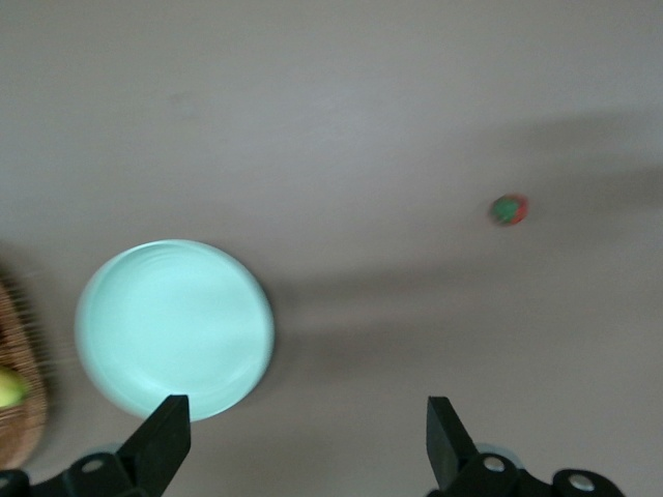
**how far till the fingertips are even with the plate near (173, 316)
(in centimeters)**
about 27.1 centimeters

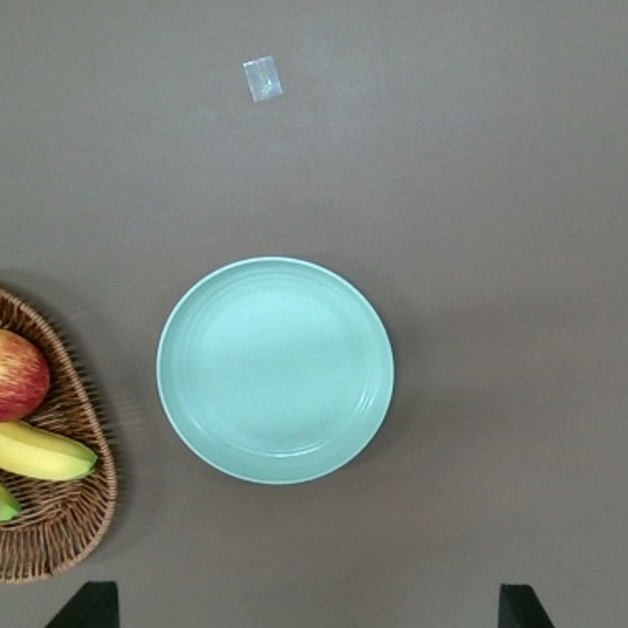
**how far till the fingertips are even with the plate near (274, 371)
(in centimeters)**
about 39.4 centimeters

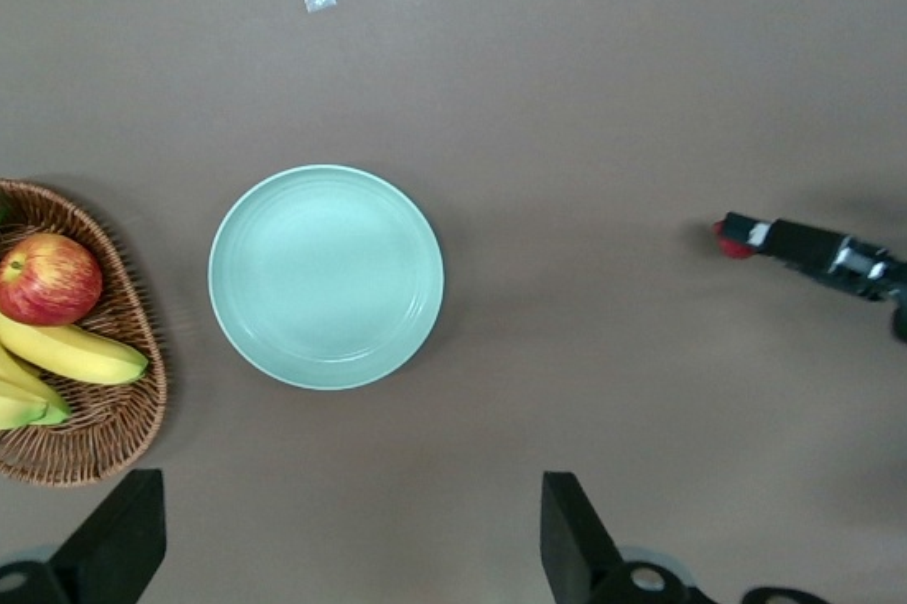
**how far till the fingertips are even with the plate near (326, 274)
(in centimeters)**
about 39.2 centimeters

